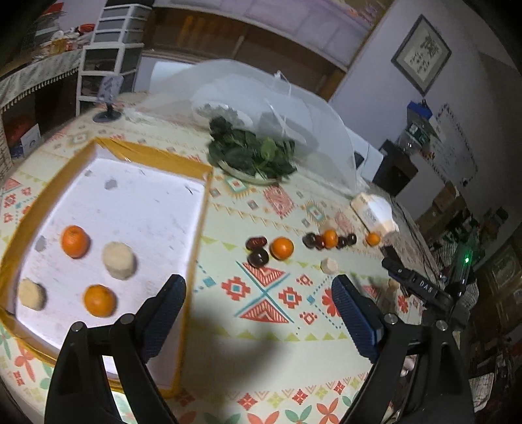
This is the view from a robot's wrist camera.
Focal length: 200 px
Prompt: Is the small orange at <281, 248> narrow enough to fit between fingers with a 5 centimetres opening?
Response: Yep

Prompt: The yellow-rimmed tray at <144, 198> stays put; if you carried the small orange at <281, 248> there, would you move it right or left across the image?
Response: Left

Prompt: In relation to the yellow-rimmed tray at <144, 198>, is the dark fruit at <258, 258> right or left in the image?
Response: Right

